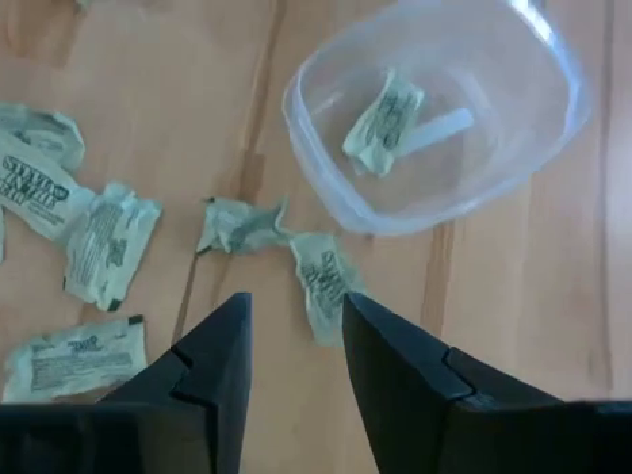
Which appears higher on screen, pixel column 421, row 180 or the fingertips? In the picture, pixel column 421, row 180 appears higher than the fingertips.
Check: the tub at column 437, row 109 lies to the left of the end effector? no
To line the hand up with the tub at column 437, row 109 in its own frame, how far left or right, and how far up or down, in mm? The in-plane displacement from the gripper axis to the tub at column 437, row 109 amounts to 88 mm to the right and 39 mm up.
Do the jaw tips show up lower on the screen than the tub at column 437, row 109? Yes.
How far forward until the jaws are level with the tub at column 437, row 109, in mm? The tub at column 437, row 109 lies ahead of the gripper tips, along the gripper axis, by 166 mm.
